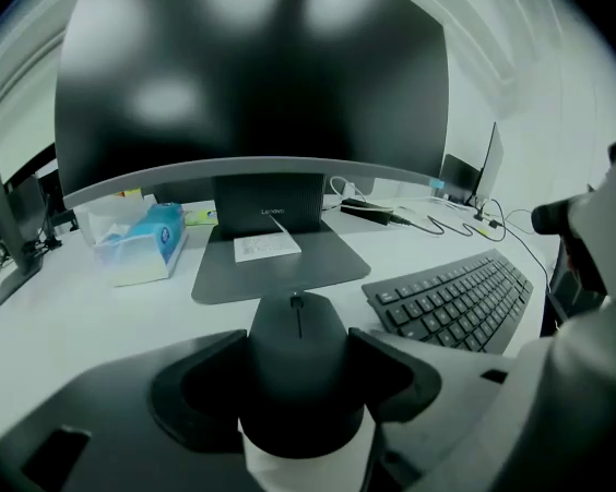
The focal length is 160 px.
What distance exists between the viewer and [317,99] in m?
0.134

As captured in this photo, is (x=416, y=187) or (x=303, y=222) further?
(x=416, y=187)

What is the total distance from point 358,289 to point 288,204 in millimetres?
161

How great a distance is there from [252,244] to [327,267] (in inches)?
4.30

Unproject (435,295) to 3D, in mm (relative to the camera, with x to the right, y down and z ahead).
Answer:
(138, 51, 151)

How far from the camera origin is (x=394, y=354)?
6.2 centimetres

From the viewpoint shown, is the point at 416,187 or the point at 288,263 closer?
the point at 288,263

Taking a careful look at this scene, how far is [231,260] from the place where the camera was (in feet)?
0.649

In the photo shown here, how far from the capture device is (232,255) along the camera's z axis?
20.5cm

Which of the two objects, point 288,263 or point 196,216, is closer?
point 288,263

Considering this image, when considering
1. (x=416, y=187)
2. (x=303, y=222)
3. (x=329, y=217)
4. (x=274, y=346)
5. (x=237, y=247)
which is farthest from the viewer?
(x=416, y=187)

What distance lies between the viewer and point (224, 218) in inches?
9.01

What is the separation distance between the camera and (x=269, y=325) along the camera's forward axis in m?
0.099

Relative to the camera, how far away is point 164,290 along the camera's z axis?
0.148 meters

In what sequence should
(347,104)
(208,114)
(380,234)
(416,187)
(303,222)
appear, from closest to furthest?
1. (208,114)
2. (347,104)
3. (303,222)
4. (380,234)
5. (416,187)

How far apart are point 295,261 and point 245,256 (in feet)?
0.216

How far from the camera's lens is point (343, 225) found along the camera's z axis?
0.346m

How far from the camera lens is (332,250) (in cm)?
23.9

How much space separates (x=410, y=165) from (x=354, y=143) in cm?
10.1

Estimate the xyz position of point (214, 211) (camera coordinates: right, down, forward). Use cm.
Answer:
(-22.6, -8.7, 36.3)

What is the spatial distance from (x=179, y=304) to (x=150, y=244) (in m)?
0.079

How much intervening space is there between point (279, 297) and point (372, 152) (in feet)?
0.634

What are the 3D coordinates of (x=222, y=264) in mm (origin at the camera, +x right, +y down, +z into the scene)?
(-107, 23, 189)
